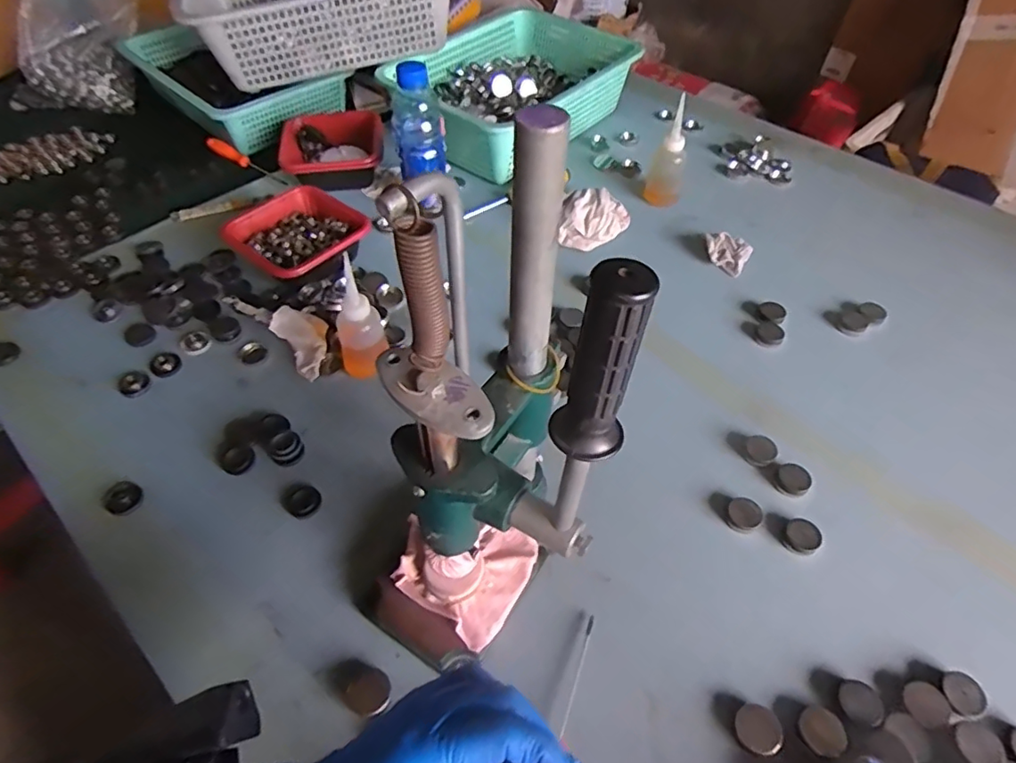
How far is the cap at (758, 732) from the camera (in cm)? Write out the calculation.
Edge pixels: (758, 704), (758, 756)
Actual span ≈ 4.0 cm
Span in pixels = 756 - 704 = 52 px
Focal length ≈ 570 px
Distance from the camera = focal length * actual span / span in pixels = 570 * 4.0 / 52 = 43.8 cm
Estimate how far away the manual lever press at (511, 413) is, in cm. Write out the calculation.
Edge pixels: (518, 112), (515, 603)
Actual span ≈ 31.5 cm
Span in pixels = sqrt((518 - 515)^2 + (603 - 112)^2) = 491 px
Distance from the camera = focal length * actual span / span in pixels = 570 * 31.5 / 491 = 36.6 cm
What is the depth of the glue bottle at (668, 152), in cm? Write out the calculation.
Edge pixels: (682, 93), (663, 207)
Actual span ≈ 17.1 cm
Span in pixels = sqrt((682 - 663)^2 + (207 - 93)^2) = 116 px
Distance from the camera = focal length * actual span / span in pixels = 570 * 17.1 / 116 = 84.0 cm
